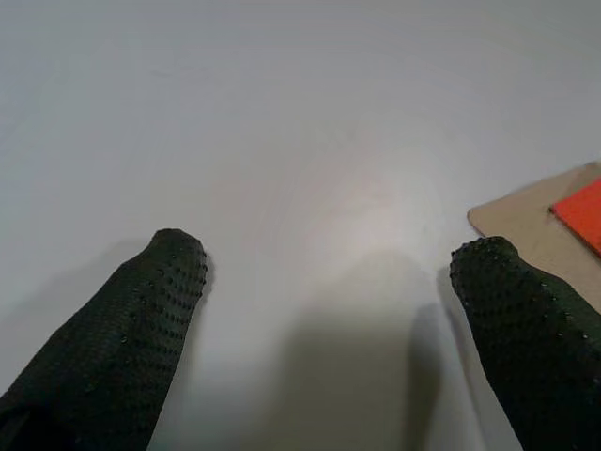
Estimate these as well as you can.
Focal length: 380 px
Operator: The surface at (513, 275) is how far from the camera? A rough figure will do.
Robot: That's 8 cm.
